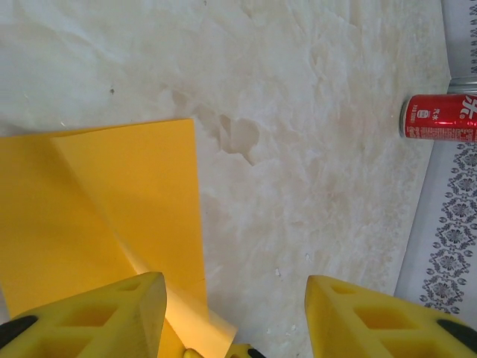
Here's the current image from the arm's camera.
Q1. How do I reposition the tool tip sideways and up or down so it's aimed at the paper at 100,205? Reply in plain English.
A1. Adjust 2.4 inches left and 0.1 inches up.

Q2. left shift needed to align gripper with the red can?
A2. No

Q3. The red can — depth? Reply in plain English.
A3. Its depth is about 15.7 inches.

Q4. After a 1 inch push forward along its pointing axis, is the end effector still shy of the paper at 100,205?
A4. Yes

